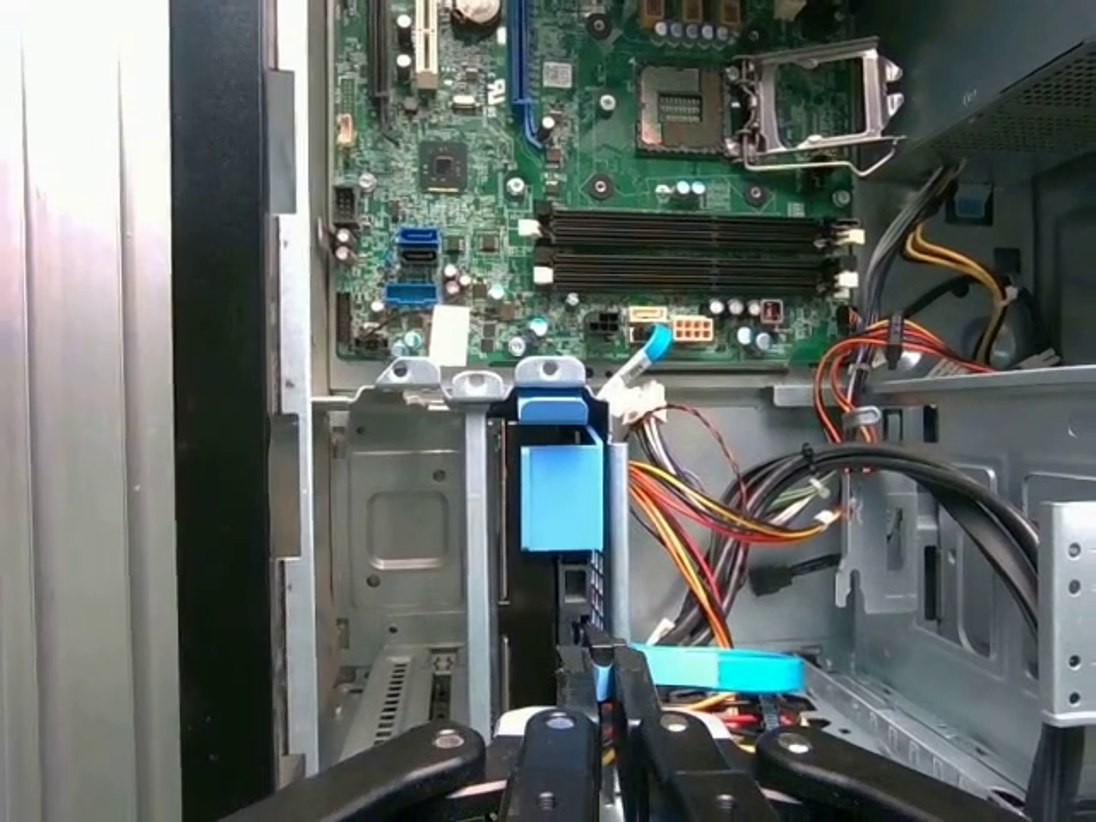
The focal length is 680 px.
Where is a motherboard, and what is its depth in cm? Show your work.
Location: (598, 154)
Opposite edges: (333, 184), (851, 184)
Size in the image = 851 - 333 = 518 px
Physical size ≈ 24.2 cm
Distance from the camera = focal length · physical size / size in the image = 680 · 24.2 / 518 = 31.8 cm
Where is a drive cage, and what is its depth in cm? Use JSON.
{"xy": [401, 514], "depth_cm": 31.4}
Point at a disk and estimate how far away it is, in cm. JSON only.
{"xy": [562, 495], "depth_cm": 16.8}
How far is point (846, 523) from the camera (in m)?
0.281
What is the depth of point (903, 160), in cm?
31.1
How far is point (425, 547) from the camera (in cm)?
31.5
